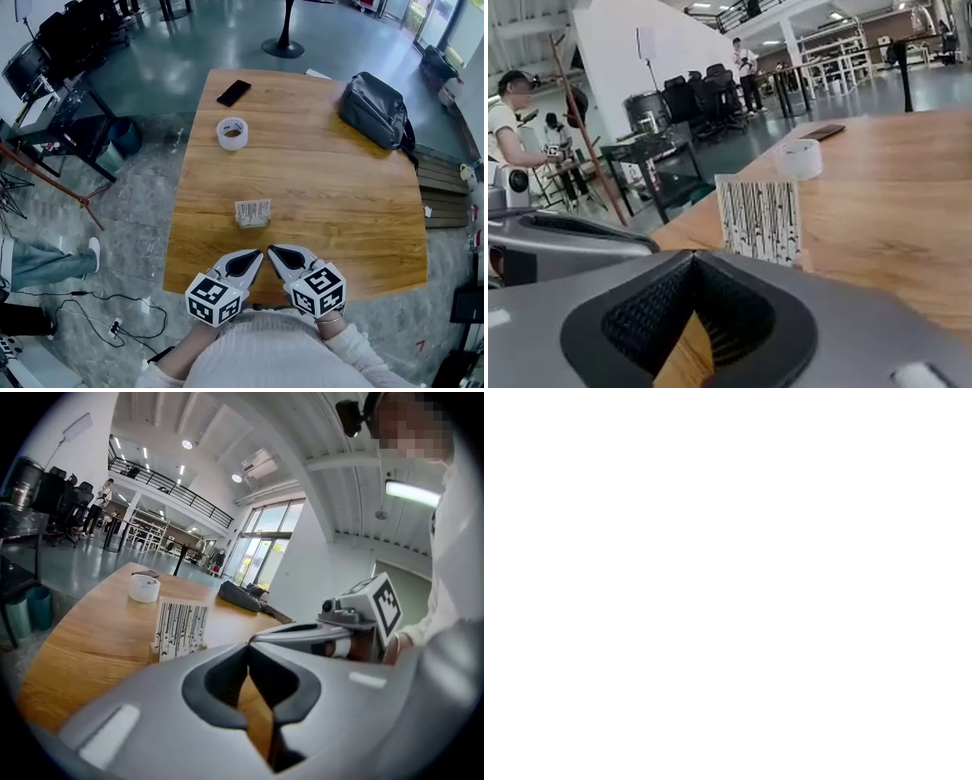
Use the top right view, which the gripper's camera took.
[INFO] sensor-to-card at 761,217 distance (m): 0.22
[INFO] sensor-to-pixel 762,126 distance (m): 3.14
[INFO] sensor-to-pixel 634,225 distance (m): 2.04
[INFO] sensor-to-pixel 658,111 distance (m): 2.71
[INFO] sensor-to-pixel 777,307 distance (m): 0.07
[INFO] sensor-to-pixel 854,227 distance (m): 0.30
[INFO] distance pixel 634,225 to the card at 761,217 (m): 2.09
